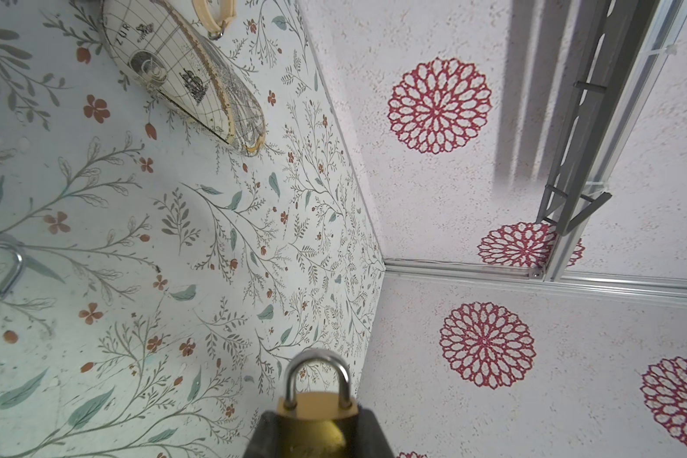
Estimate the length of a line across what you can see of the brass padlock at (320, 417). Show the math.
Actual size ≈ 2.2 cm
Edges: (279, 417), (357, 417)
Size in pixels = 357 − 279 = 78 px
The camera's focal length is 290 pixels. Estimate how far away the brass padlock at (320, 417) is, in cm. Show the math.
Distance from the camera = focal length × actual size / size in pixels = 290 × 2.2 / 78 = 8.2 cm
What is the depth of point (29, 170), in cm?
17.8
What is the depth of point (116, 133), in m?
0.219
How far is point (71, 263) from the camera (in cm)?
20.0
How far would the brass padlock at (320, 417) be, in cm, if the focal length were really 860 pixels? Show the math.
Distance from the camera = focal length × actual size / size in pixels = 860 × 2.2 / 78 = 24.3 cm
